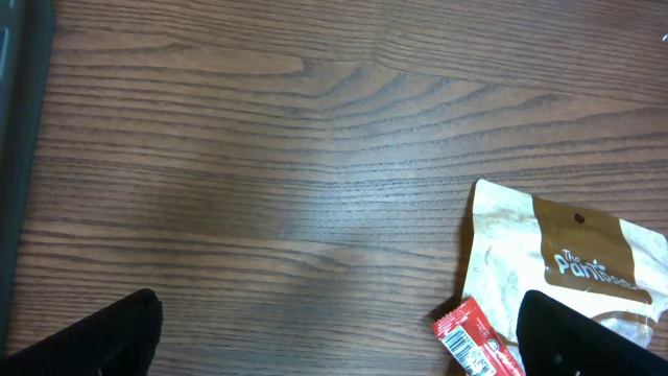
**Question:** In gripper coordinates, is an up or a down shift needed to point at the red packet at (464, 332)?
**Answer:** down

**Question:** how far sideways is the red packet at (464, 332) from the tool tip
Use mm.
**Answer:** 82 millimetres right

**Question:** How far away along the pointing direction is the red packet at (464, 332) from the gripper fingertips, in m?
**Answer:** roughly 0.080 metres

